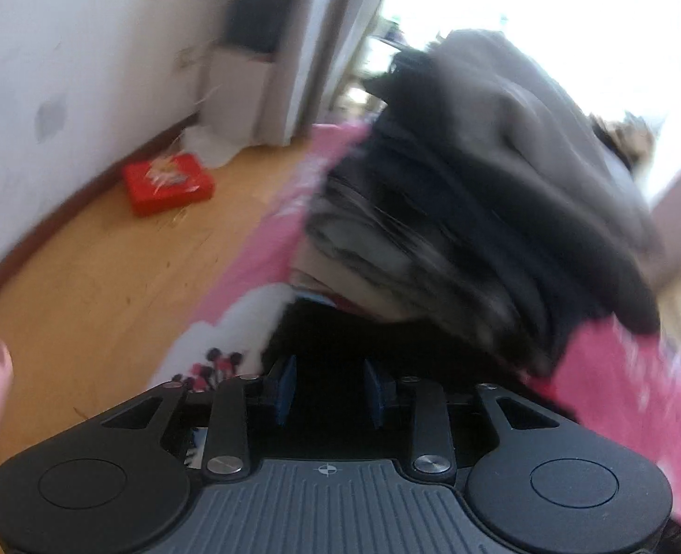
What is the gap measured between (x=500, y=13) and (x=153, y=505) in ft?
9.02

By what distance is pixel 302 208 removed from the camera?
331mm

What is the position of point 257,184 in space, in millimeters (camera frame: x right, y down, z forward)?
(-259, -291, 1061)

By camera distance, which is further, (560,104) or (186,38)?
(186,38)

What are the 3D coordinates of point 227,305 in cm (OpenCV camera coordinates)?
(-8.4, 2.1, 25.1)

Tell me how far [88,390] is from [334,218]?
604 mm

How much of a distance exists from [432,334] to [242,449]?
129 mm

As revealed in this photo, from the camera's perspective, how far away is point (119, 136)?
2.547 feet

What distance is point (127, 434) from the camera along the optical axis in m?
0.06

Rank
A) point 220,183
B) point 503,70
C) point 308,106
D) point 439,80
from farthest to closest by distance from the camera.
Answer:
point 308,106 → point 220,183 → point 503,70 → point 439,80

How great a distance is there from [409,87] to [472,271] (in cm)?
12.4

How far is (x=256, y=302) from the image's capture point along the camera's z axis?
0.25 m

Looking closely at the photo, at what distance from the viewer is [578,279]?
0.634 ft

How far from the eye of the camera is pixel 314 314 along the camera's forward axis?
15.3cm

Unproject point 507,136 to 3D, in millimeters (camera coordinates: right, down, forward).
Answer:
(100, -84, 182)

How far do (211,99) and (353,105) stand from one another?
963 mm

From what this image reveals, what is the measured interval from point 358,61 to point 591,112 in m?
1.34

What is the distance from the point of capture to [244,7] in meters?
0.82

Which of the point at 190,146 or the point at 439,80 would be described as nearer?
the point at 439,80

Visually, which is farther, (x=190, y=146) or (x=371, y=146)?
(x=190, y=146)

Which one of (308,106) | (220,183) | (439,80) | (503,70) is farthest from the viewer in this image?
(308,106)

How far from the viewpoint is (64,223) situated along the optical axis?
70.2 cm

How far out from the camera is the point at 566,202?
0.641ft
